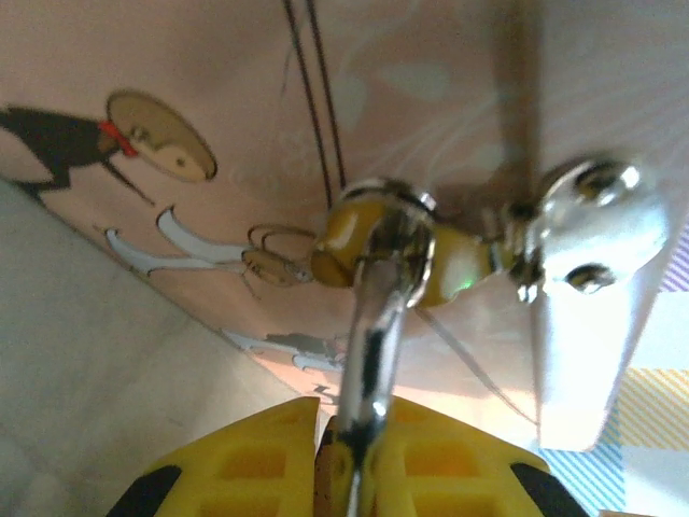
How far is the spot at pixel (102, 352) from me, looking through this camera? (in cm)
That's 7.5 cm.

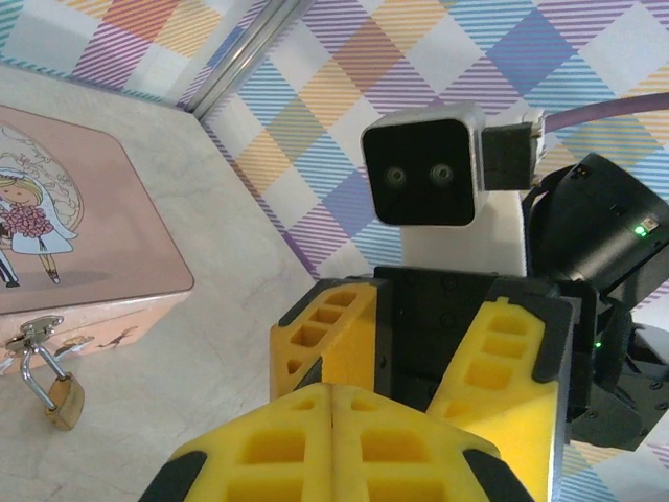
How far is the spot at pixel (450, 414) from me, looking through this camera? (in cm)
That's 9.2 cm.

